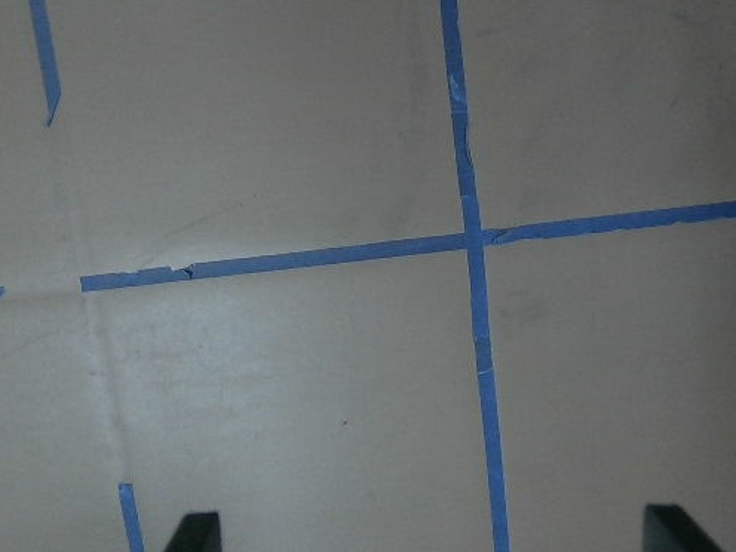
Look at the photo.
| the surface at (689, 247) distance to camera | 0.415 meters |
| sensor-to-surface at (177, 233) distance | 0.433 meters |
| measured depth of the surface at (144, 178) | 0.428 meters |
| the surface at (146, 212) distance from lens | 0.432 meters |
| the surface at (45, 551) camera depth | 0.478 meters |
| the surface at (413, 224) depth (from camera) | 0.423 meters |
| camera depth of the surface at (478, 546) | 0.458 meters |
